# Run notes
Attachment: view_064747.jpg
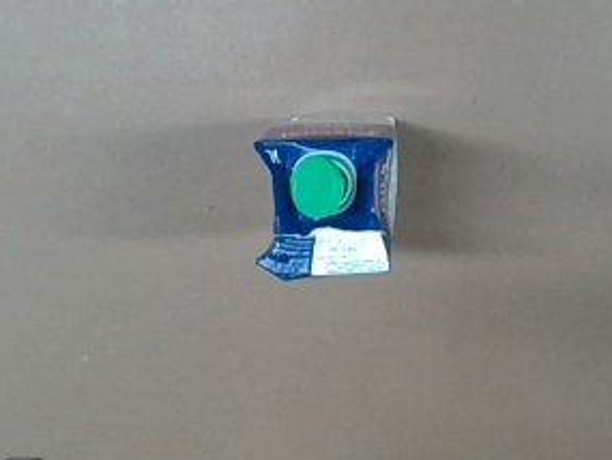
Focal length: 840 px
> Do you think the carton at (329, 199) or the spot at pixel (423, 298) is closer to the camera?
the carton at (329, 199)
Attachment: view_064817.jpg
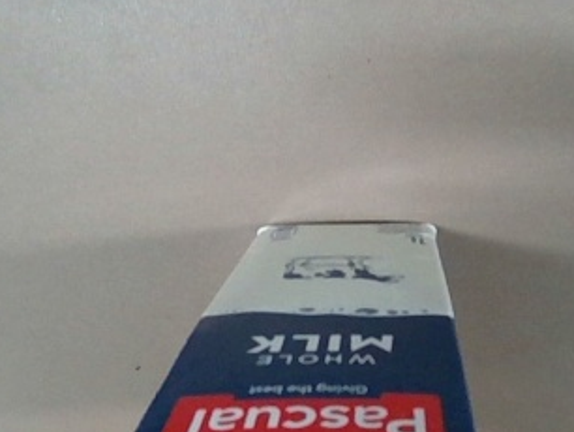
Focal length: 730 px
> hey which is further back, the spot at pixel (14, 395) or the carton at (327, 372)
the spot at pixel (14, 395)
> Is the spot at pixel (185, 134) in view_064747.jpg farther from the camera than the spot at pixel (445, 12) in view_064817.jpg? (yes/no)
yes
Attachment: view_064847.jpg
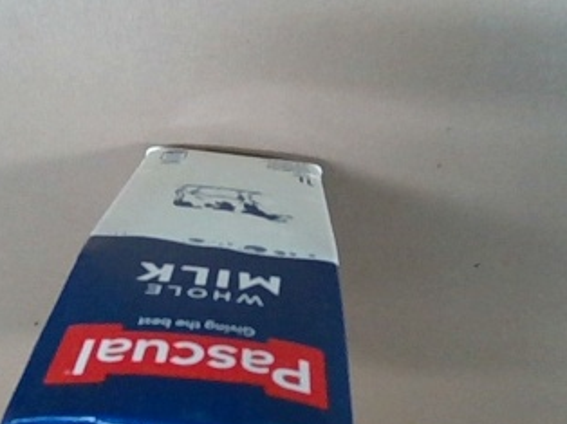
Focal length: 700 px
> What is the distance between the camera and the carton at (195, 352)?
13.9 cm
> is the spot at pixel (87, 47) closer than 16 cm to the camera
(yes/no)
no
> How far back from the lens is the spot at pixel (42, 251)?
32.8 cm
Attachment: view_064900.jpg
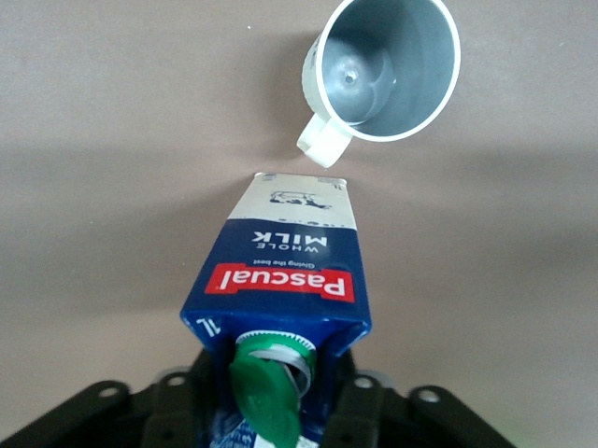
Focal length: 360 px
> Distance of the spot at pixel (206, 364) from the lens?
13.0 cm
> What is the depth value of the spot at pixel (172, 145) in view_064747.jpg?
62.0 cm
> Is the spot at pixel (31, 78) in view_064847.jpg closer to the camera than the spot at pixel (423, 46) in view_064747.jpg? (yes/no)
yes
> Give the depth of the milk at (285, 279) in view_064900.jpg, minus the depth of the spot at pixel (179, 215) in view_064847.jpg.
-6.9 cm
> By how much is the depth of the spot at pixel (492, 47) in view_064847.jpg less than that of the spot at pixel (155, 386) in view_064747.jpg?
35.0 cm
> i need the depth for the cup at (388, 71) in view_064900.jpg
28.1 cm
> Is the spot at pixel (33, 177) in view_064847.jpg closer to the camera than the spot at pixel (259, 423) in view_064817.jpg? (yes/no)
no
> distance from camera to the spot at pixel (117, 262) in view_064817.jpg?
32.5 cm
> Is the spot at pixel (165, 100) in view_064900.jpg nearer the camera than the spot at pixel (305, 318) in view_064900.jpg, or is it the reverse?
the spot at pixel (305, 318) in view_064900.jpg
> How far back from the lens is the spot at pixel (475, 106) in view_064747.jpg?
59.4 cm
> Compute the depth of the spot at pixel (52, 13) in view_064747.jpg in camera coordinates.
60.9 cm
